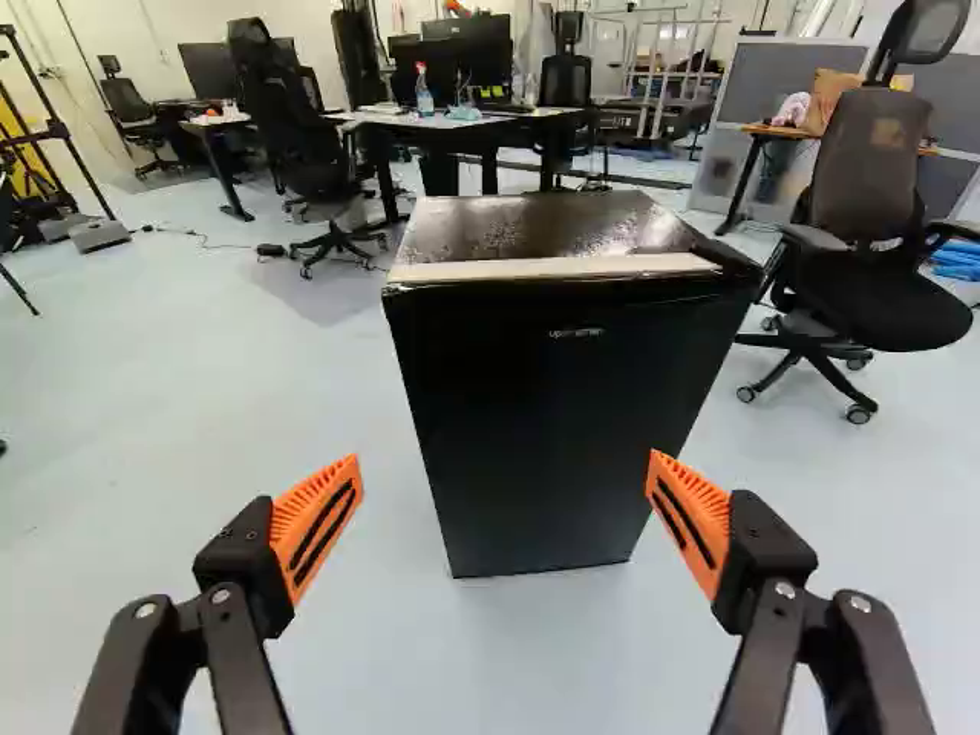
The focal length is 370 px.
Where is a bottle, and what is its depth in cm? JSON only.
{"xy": [424, 91], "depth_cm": 202.6}
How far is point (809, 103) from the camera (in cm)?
208.6
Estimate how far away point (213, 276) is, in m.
2.40
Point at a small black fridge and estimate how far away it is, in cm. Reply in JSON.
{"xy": [561, 406], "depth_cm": 55.4}
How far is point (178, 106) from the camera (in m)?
4.45
